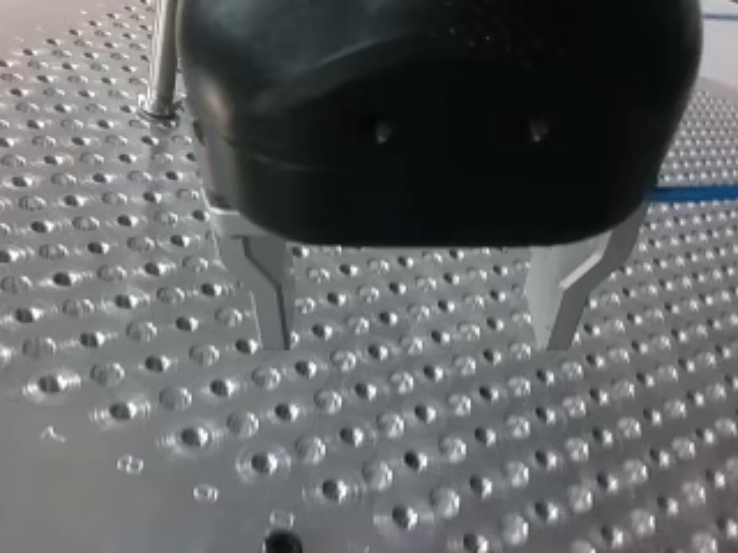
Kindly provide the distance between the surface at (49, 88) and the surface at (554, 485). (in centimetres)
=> 26.8
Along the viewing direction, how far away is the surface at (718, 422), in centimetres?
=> 25.9
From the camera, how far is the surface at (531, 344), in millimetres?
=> 265
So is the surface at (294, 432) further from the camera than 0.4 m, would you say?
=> No.
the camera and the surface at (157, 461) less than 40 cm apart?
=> Yes.
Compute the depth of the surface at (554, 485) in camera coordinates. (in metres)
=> 0.210
